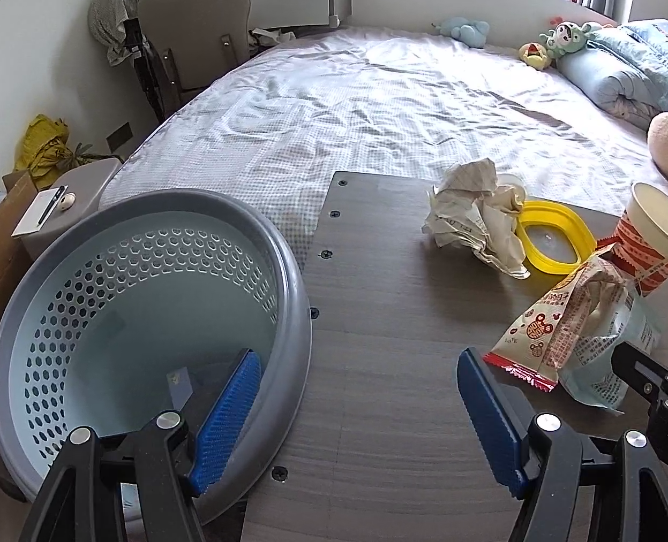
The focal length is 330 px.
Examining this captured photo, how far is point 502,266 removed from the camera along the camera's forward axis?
0.634 feet

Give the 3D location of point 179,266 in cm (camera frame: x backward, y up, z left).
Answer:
(-30.1, 0.5, 15.3)

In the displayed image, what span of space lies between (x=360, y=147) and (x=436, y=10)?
4.397 ft

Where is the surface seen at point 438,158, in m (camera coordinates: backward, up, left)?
(-0.479, 0.179, -0.162)

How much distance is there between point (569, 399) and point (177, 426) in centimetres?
19.9

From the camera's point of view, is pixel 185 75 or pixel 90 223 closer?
pixel 90 223

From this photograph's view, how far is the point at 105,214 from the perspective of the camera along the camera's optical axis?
0.242m

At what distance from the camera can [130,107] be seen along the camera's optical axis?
1.254 m

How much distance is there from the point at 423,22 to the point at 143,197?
1635mm

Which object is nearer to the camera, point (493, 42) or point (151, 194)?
point (151, 194)

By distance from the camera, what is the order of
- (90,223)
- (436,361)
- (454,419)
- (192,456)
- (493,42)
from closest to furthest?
(192,456) < (454,419) < (436,361) < (90,223) < (493,42)

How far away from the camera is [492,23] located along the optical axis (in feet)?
3.720

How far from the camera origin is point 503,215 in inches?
7.76

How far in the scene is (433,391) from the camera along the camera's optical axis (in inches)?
6.45

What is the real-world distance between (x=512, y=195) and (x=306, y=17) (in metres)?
1.269

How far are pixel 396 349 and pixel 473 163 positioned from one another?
138mm

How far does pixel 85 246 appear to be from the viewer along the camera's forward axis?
0.241 m

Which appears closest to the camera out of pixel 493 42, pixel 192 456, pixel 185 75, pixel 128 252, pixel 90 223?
pixel 192 456

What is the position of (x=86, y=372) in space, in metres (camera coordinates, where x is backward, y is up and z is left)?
(-0.254, -0.100, 0.254)

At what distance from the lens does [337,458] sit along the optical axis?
0.475 ft

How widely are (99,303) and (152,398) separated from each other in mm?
144

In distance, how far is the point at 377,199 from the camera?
266 millimetres
